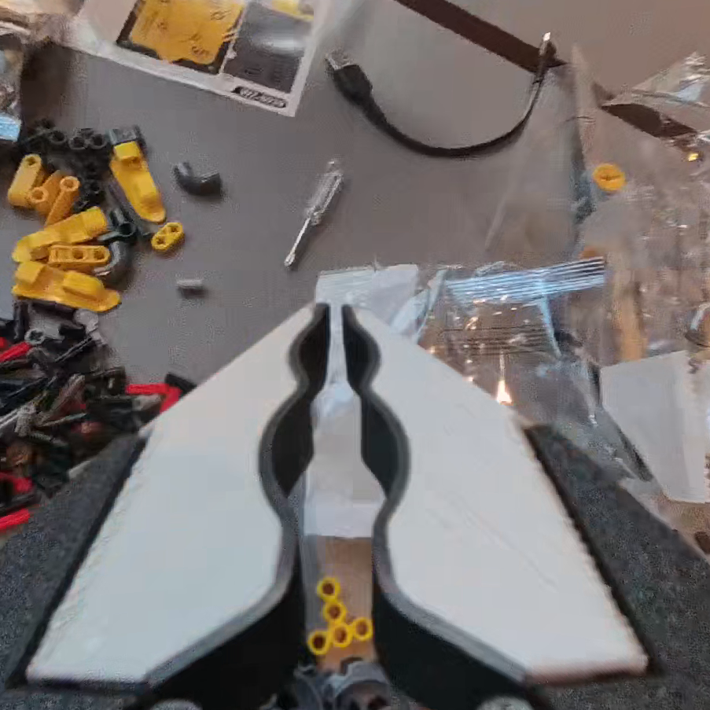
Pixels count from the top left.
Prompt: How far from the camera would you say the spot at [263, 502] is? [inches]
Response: Roughly 3.2 in.

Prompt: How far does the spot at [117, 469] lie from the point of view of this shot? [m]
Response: The depth is 0.088 m.

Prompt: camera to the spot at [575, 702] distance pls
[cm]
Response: It's about 6.1 cm away.

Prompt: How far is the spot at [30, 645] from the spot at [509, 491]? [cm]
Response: About 6.0 cm, straight-line.

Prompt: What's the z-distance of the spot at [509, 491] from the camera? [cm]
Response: It's 8.5 cm away.

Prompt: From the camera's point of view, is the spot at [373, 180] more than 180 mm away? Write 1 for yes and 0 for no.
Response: 1

